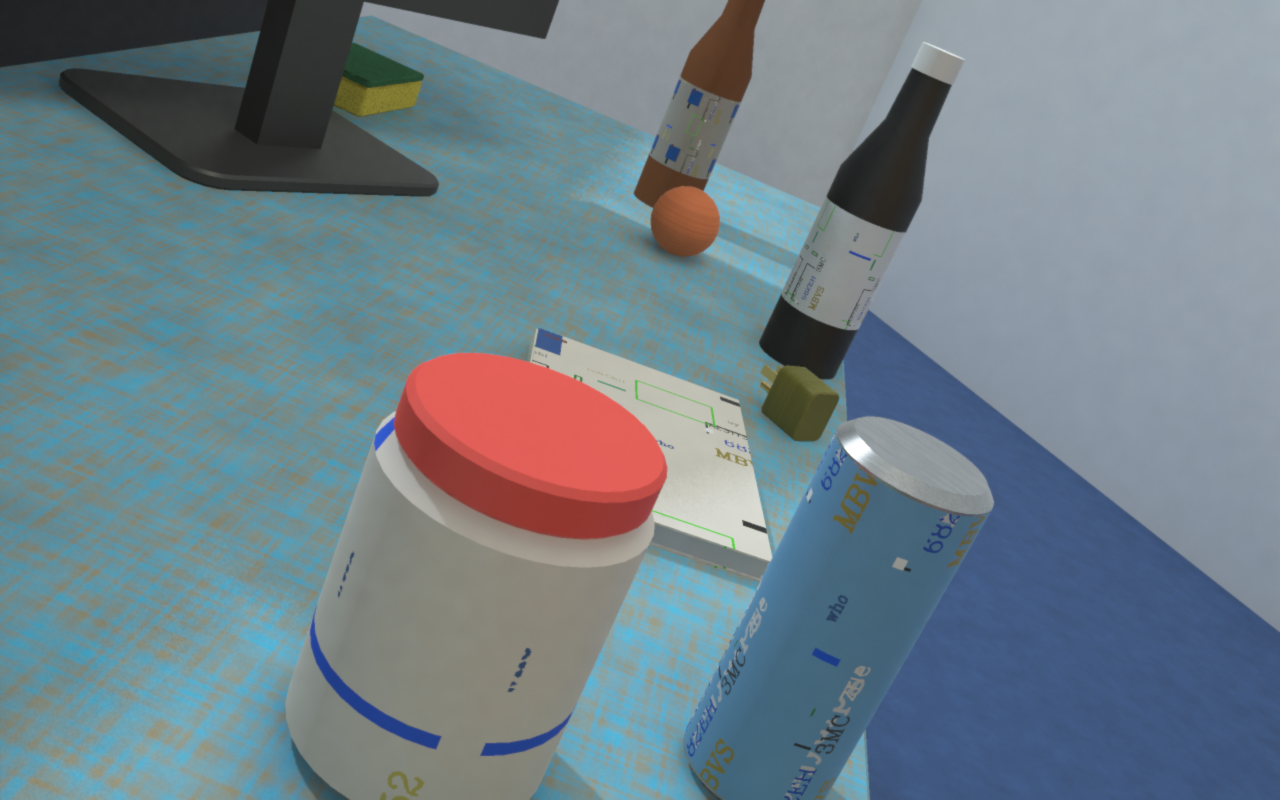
<question>ok so the jar at (473, 582) and the charger at (798, 401), which one is further away from the camera in this shot</question>
<answer>charger</answer>
<question>What is the direct line distance between point (677, 229) and the can at (836, 612)? (in cm) A rough figure will do. Just the number.</question>
<answer>63</answer>
<question>Please report the distance between the lens and the can at (836, 612). (in cm) A rough figure will do. Just the number.</question>
<answer>37</answer>
<question>Depth reading at point (677, 229)? (in cm) A rough figure will do. Just the number.</question>
<answer>97</answer>
<question>How much distance separates the camera from point (555, 17)? (in cm) A rough figure will do. Just the number.</question>
<answer>396</answer>
<question>Say whether the ball at (685, 221) sits closer to the lens than point (840, 551) does.</question>
<answer>no</answer>
